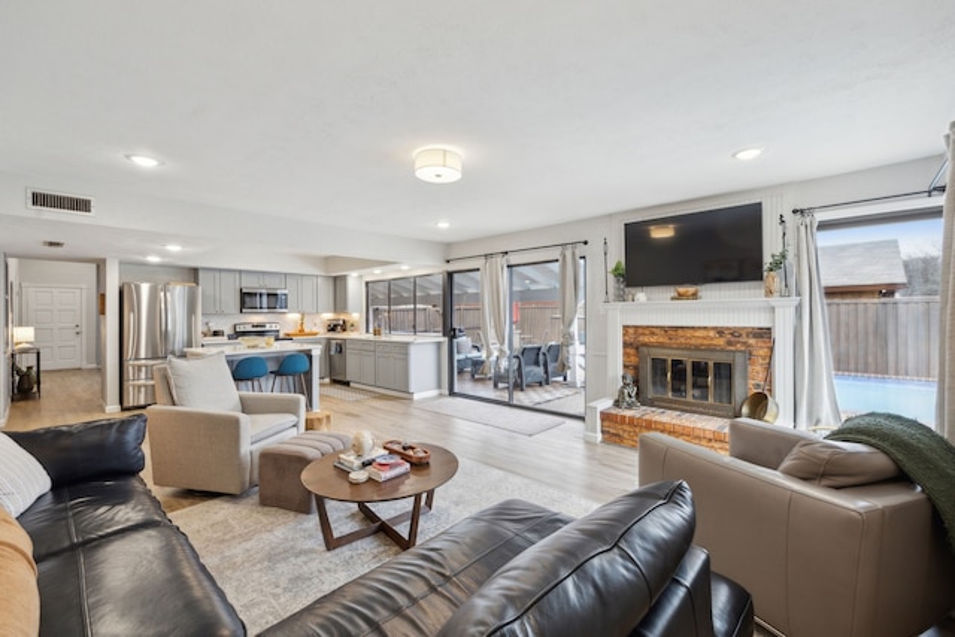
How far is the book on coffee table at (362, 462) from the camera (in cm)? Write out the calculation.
Opposite edges: (333, 464), (388, 453)
True size: about 32.6 cm
Size in pixels = sqrt((388 - 333)^2 + (464 - 453)^2) = 56 px
Focal length: about 430 px
Depth = focal length * true size / size in pixels = 430 * 32.6 / 56 = 250.3 cm
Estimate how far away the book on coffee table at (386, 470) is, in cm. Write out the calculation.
Opposite edges: (369, 477), (409, 463)
True size: about 23.3 cm
Size in pixels = sqrt((409 - 369)^2 + (477 - 463)^2) = 42 px
Depth = focal length * true size / size in pixels = 430 * 23.3 / 42 = 238.5 cm
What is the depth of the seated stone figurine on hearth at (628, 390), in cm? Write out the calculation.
Opposite edges: (625, 371), (625, 409)
True size: about 39.2 cm
Size in pixels = 409 - 371 = 38 px
Depth = focal length * true size / size in pixels = 430 * 39.2 / 38 = 443.6 cm
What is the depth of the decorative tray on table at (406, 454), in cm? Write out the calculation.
Opposite edges: (382, 446), (430, 457)
True size: about 30.3 cm
Size in pixels = sqrt((430 - 382)^2 + (457 - 446)^2) = 49 px
Depth = focal length * true size / size in pixels = 430 * 30.3 / 49 = 265.9 cm
